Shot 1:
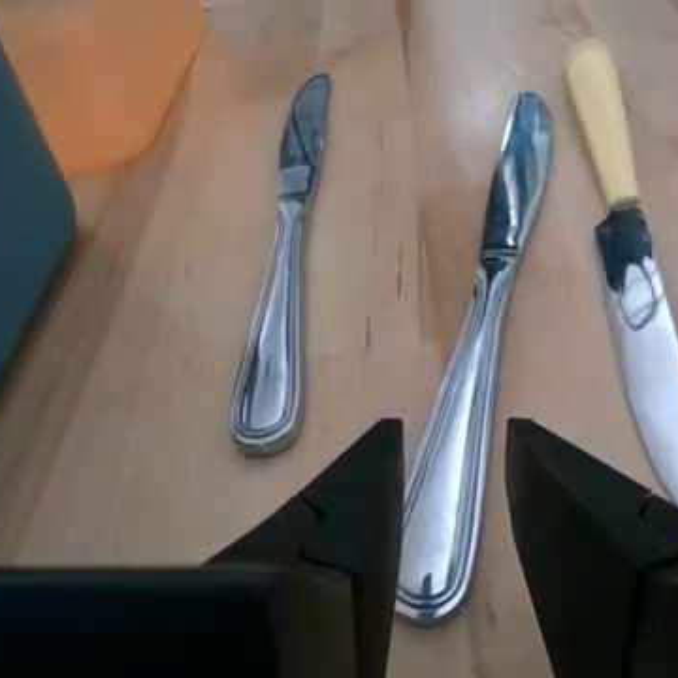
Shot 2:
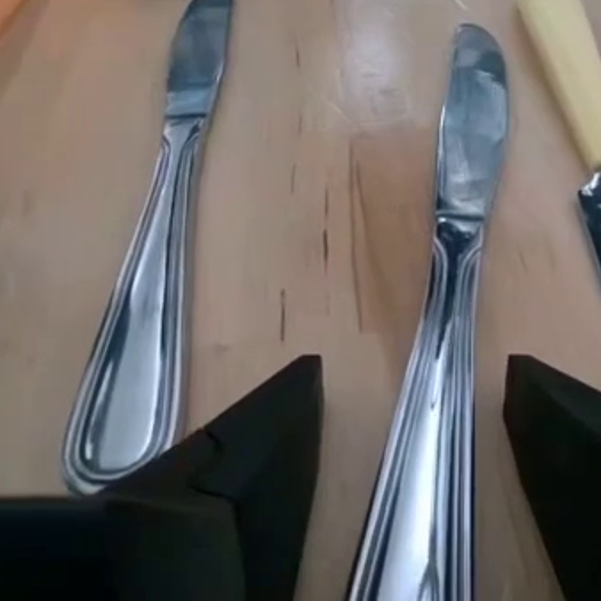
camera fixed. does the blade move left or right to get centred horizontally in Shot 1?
left
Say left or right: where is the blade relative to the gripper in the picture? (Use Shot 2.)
left
